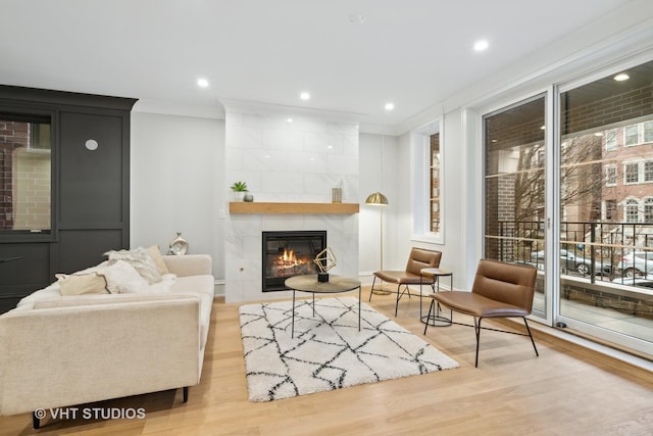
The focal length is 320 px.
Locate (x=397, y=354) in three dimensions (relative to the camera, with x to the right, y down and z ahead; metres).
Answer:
(0.58, 1.11, 2.60)

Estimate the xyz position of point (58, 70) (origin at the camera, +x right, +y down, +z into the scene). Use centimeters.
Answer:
(-278, -152, 333)

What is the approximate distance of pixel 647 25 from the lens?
7.20ft

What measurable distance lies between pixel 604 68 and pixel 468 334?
2567 mm

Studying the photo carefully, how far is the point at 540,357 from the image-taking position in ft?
8.43

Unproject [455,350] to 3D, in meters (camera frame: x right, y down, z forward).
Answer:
(1.09, 1.12, 2.72)

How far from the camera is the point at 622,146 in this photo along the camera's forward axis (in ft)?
8.45

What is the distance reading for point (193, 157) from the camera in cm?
448

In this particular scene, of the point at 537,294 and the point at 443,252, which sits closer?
the point at 537,294

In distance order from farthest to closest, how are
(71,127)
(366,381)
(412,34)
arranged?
(71,127)
(412,34)
(366,381)

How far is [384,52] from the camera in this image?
297 cm

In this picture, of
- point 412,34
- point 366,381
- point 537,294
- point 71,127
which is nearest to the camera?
point 366,381

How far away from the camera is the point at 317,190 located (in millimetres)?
4703

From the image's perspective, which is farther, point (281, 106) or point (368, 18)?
point (281, 106)

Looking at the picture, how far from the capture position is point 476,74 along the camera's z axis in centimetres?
342

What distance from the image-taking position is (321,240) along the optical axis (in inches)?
186

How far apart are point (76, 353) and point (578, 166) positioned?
397cm

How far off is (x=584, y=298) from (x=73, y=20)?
4820 millimetres

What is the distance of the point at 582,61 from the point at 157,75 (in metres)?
4.02

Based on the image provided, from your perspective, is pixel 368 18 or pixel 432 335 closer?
pixel 368 18

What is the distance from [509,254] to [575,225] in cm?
79

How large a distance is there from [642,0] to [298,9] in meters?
2.38

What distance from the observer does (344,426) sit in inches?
69.6
